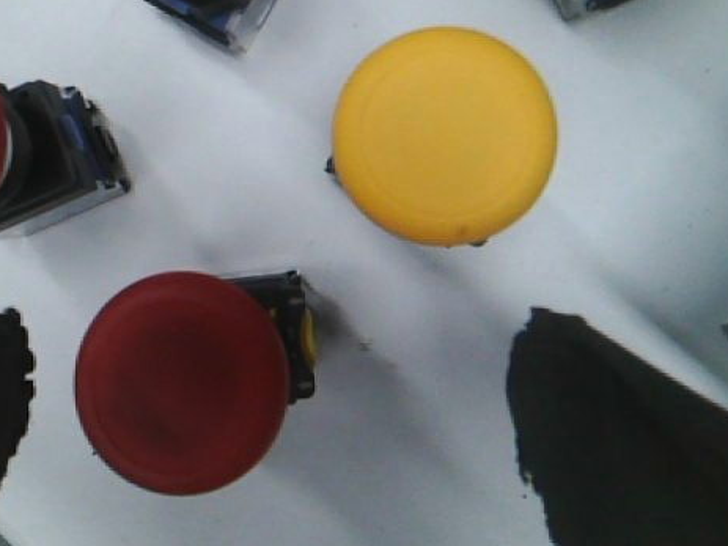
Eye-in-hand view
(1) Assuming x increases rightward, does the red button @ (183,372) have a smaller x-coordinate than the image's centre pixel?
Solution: yes
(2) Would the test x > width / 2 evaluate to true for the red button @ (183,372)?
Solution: no
